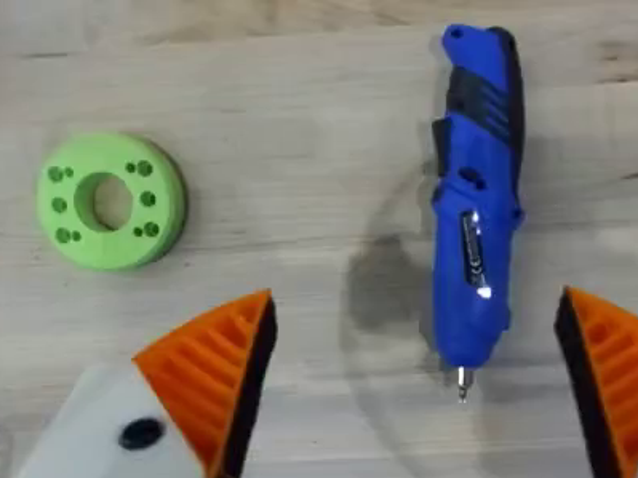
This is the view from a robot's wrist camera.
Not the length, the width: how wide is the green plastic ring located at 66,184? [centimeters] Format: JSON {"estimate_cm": 9.2}
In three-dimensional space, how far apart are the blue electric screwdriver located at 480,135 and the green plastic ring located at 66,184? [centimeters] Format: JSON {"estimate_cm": 26.0}
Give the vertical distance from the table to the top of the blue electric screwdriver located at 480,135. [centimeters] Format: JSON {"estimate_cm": 4.4}
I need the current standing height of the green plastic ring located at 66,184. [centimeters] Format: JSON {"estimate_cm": 2.1}
